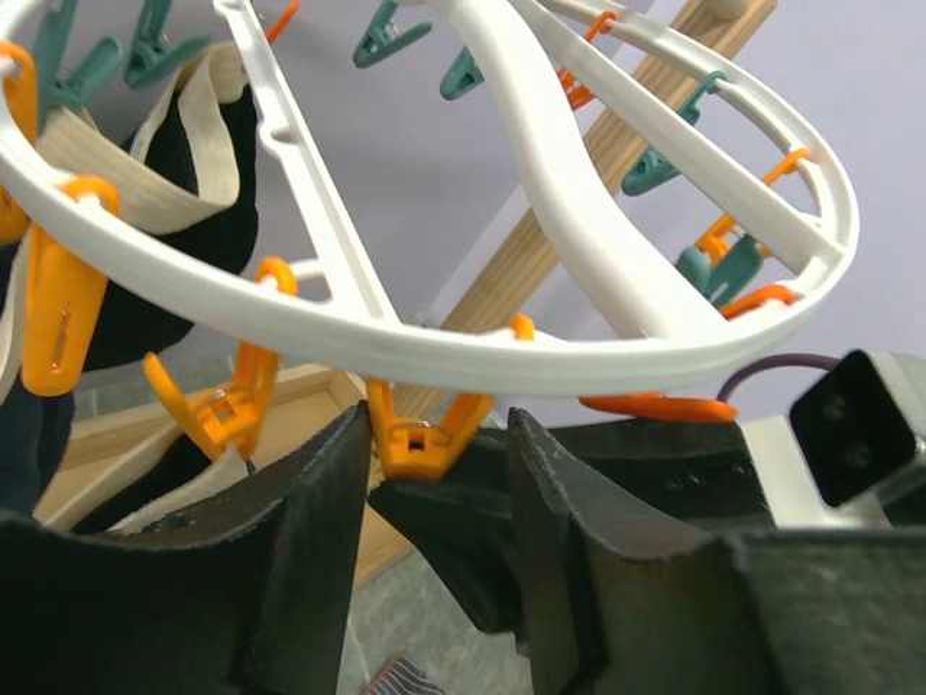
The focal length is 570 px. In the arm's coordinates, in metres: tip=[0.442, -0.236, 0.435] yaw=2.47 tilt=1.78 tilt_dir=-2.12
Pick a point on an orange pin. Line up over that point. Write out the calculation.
Orange pin: at (420, 452)
Where the gripper would land: (413, 449)
Error right in the picture ≈ 0.002 m
Error up in the picture ≈ 0.000 m
Picture right, in the arm's axes = (cos(yaw), sin(yaw)) = (cos(2.47), sin(2.47)) = (-0.783, 0.622)
Picture up, in the arm's axes = (-sin(yaw), cos(yaw)) = (-0.622, -0.783)
Move = error right × picture right + error up × picture up = 0.002 × (-0.783, 0.622) + 0.000 × (-0.622, -0.783) = (-0.002, 0.001) m
New position = tip + move = (0.442, -0.236) + (-0.002, 0.001) = (0.440, -0.235) m
Distance to move = √((-0.002)² + 0.001²) = 0.002 m
Already lined up (within 0.02 m)? 0.002 < 0.02, so yes
